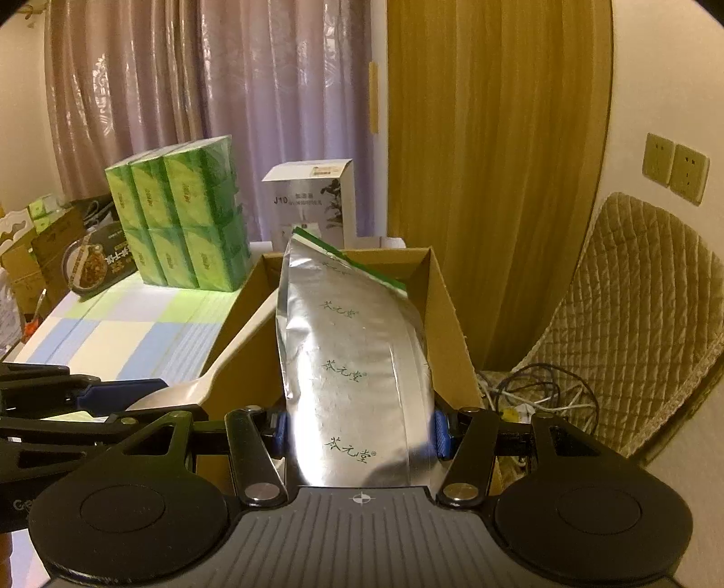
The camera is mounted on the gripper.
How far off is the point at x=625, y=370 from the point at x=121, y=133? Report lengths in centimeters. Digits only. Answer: 208.2
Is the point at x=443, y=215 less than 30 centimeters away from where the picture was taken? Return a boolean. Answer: false
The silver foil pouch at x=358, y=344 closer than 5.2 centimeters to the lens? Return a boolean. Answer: false
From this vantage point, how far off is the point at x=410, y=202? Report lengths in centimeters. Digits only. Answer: 66.8
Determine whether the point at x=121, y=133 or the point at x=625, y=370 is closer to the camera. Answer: point at x=625, y=370
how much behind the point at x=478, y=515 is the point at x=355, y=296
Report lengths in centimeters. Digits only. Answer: 9.0
